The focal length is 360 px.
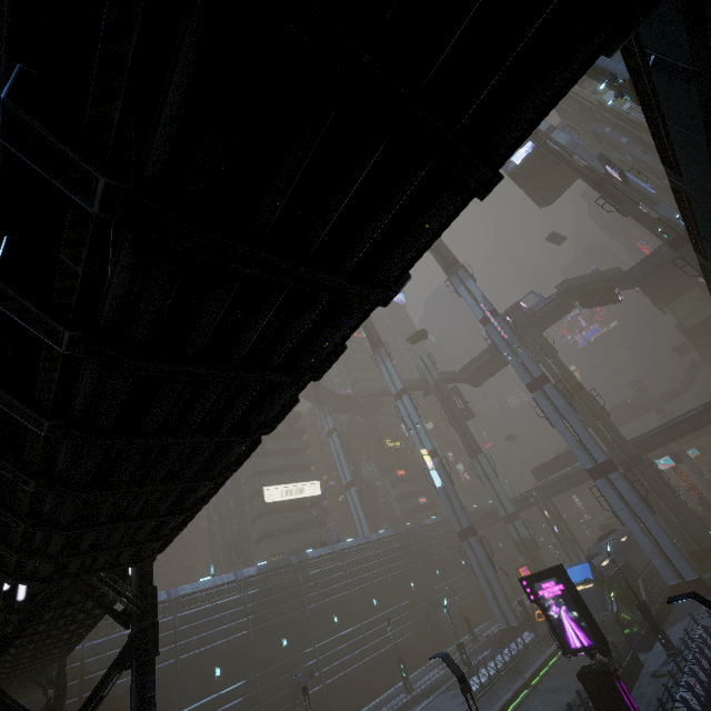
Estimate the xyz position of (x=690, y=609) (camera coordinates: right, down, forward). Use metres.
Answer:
(22.70, 17.20, 24.09)

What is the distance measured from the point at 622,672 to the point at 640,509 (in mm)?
13965

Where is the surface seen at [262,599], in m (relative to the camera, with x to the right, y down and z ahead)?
(-8.82, 23.19, 33.81)

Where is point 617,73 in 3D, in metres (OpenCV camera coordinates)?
(12.18, -13.11, 16.55)

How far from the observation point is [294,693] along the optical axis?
1173 inches

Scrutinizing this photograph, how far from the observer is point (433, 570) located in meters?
48.2

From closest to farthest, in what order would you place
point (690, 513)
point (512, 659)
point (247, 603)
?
point (512, 659)
point (247, 603)
point (690, 513)

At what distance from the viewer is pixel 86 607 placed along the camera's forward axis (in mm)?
9242

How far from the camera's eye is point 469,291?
43719mm

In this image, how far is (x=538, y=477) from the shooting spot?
55719 millimetres

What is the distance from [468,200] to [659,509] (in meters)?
46.1

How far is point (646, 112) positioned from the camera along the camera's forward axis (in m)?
6.70

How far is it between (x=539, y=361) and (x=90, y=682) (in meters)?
51.4

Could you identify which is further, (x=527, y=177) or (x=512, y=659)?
(x=527, y=177)

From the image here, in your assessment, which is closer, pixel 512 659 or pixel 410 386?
pixel 512 659

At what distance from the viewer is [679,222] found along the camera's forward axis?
93.9 ft

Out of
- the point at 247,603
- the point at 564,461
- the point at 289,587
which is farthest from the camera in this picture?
the point at 564,461

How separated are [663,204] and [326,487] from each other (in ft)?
149

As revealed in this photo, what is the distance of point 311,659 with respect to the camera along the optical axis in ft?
108

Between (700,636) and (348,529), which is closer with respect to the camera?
(700,636)

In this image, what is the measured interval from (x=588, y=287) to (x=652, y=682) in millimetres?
38859

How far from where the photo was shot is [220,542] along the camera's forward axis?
59.2 metres

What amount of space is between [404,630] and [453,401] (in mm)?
29435
